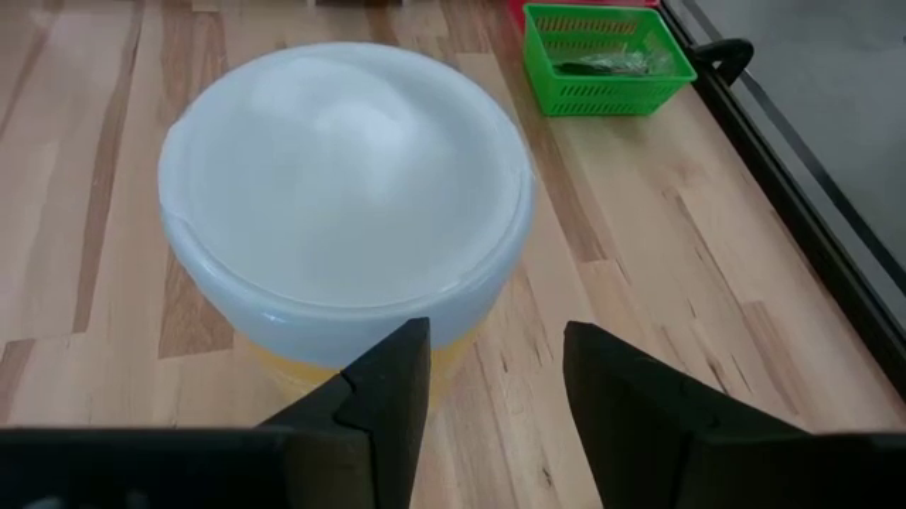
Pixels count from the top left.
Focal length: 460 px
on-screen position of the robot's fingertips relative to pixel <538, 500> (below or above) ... above
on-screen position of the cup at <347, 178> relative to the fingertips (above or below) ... above
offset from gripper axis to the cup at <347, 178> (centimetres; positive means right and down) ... -4, -3
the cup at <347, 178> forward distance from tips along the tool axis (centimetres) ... 3
